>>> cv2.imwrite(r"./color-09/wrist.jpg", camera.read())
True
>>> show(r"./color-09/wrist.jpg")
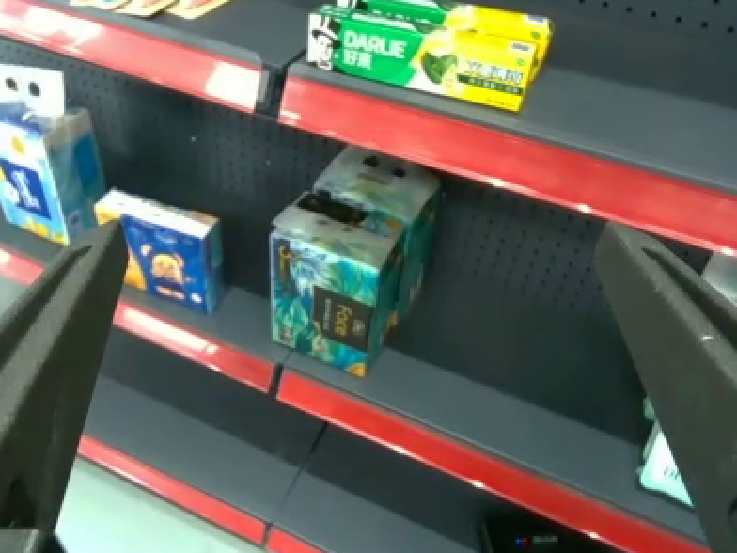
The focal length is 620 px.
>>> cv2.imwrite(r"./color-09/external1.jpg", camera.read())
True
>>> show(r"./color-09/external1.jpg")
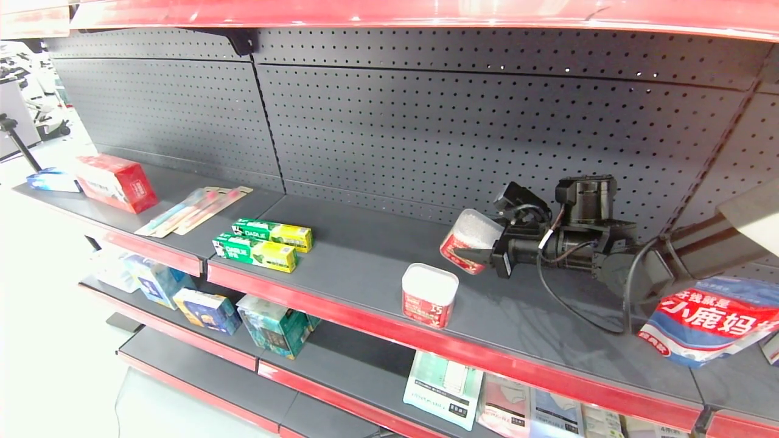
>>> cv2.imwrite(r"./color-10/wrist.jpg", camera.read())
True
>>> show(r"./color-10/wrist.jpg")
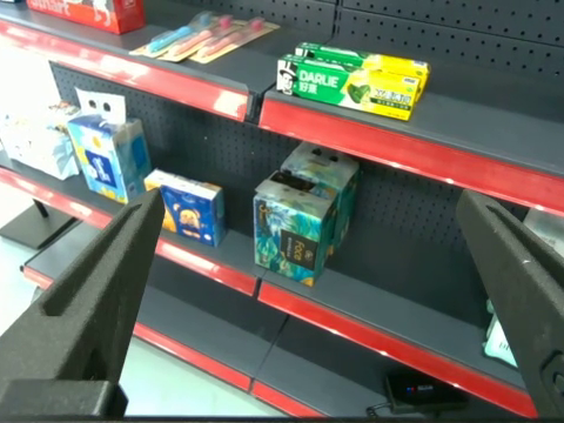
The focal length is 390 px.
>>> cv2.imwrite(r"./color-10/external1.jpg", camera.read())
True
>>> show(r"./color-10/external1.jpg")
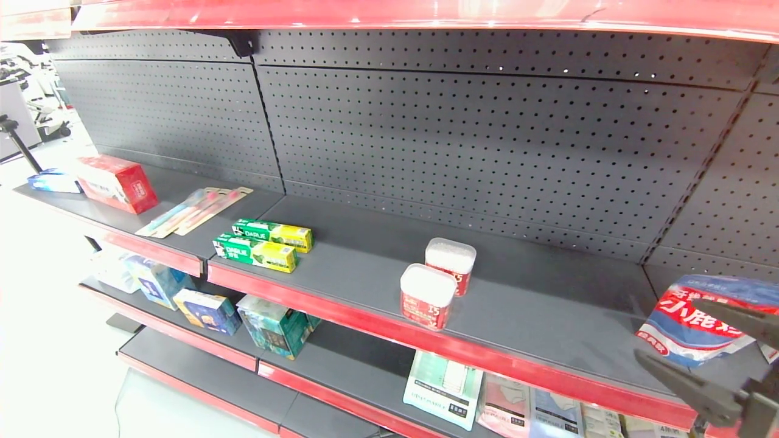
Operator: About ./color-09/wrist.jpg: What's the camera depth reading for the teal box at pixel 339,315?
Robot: 0.716 m.
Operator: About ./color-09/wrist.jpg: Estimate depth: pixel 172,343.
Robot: 0.794 m.
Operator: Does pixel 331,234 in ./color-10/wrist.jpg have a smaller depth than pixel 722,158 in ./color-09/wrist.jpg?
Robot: No.
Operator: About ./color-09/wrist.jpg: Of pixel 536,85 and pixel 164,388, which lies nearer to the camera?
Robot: Pixel 536,85.
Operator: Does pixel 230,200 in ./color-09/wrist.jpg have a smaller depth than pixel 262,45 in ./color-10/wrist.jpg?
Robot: No.
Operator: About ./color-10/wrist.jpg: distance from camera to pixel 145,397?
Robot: 1.027 m.
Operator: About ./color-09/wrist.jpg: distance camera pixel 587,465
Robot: 0.732 m.
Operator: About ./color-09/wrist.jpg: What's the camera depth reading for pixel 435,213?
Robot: 0.808 m.
